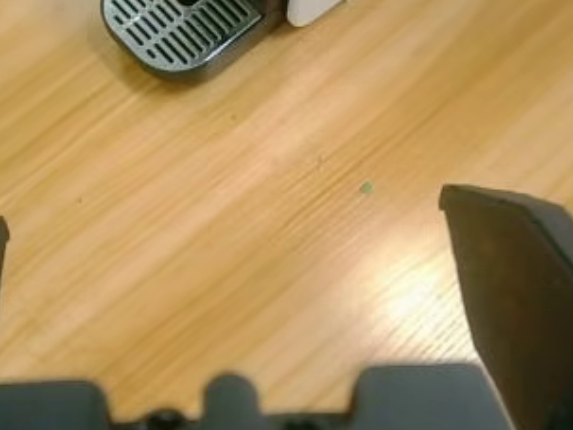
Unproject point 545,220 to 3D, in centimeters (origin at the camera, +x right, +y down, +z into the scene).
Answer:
(4.0, 0.1, 9.3)

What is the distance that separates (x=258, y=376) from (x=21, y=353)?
0.440ft

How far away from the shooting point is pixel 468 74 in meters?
0.380

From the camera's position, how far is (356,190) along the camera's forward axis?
348 mm

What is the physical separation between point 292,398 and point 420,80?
0.703ft

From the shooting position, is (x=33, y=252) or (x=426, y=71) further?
(x=426, y=71)

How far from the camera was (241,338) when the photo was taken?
313 millimetres

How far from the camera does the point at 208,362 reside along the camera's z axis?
1.008 ft

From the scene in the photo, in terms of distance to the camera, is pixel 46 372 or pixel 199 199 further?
pixel 199 199

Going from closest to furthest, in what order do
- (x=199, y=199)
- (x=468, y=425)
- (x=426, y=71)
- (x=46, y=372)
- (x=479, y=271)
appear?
(x=468, y=425), (x=479, y=271), (x=46, y=372), (x=199, y=199), (x=426, y=71)

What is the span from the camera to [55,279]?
1.023 ft

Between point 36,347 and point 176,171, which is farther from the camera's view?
point 176,171

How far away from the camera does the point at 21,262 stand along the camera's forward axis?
0.313 meters

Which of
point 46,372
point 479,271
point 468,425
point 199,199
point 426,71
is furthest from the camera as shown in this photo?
point 426,71

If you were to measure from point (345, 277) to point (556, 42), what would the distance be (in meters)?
0.211

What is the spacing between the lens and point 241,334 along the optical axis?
0.314m

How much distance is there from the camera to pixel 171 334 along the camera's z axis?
12.18 inches

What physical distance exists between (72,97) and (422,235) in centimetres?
23.2

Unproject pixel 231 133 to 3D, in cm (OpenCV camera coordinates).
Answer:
(-3.4, -5.0, 35.2)

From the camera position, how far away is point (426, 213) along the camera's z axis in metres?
0.348

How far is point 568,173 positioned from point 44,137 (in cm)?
32.1

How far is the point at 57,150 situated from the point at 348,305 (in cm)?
19.9

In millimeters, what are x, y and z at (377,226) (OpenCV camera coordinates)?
(53, 7, 342)
